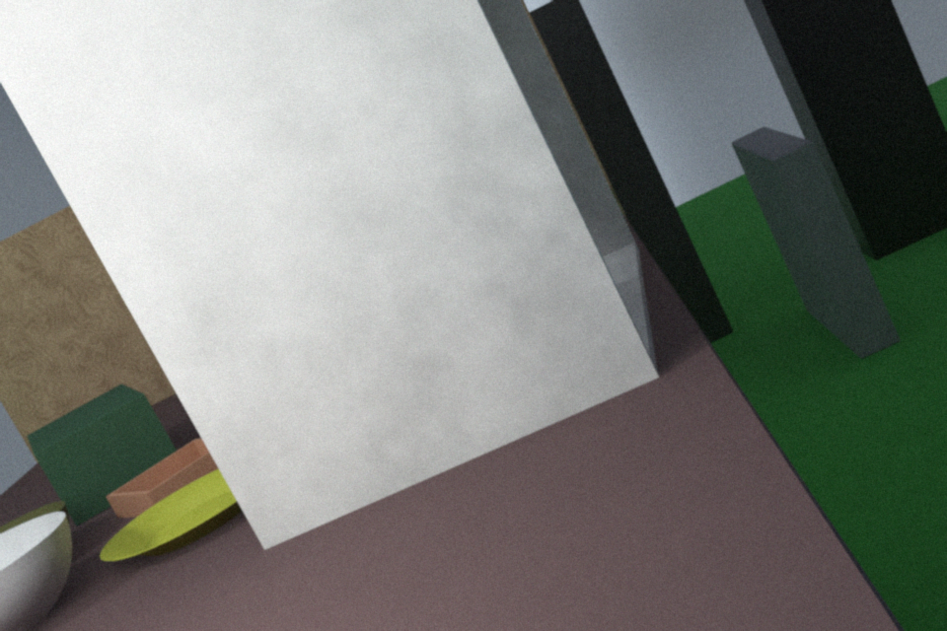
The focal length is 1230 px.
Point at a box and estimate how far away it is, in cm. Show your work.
Position in the image: (100, 449)
Edge pixels: (50, 481), (158, 420)
Apparent size = √((158 - 50)² + (481 - 420)²) = 124 px
Actual size ≈ 12.7 cm
Depth = focal length × actual size / apparent size = 1230 × 12.7 / 124 = 126.0 cm
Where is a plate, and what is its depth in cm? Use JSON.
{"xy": [176, 520], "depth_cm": 109.1}
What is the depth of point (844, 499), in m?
2.185
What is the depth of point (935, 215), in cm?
338.0
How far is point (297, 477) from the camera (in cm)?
87.1
